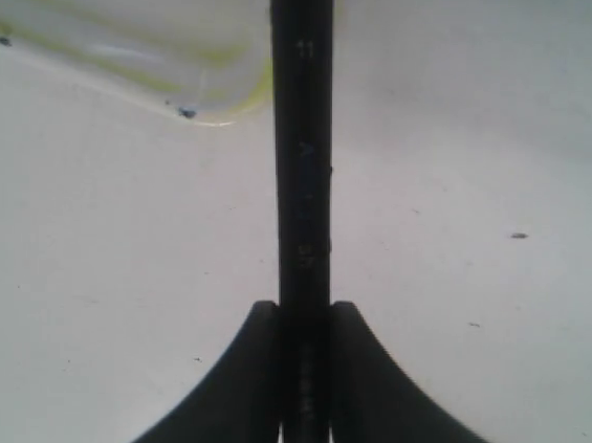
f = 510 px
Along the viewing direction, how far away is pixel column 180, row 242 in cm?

21.0

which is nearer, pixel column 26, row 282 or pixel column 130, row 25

pixel column 130, row 25

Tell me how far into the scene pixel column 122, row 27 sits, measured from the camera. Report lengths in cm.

17.3

